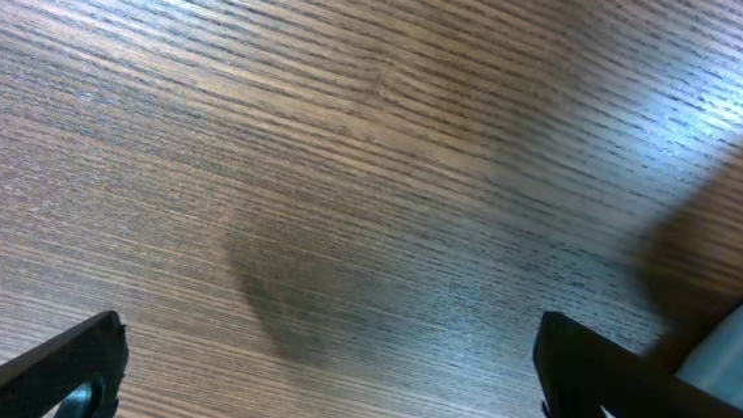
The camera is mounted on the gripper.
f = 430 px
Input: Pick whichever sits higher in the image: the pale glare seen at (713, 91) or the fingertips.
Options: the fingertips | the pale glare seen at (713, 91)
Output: the pale glare seen at (713, 91)
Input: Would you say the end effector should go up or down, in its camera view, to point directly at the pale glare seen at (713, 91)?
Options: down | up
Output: up
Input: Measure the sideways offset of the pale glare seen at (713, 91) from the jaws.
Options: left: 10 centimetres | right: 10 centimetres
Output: right: 10 centimetres
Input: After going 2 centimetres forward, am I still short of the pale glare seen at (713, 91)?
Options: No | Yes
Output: Yes
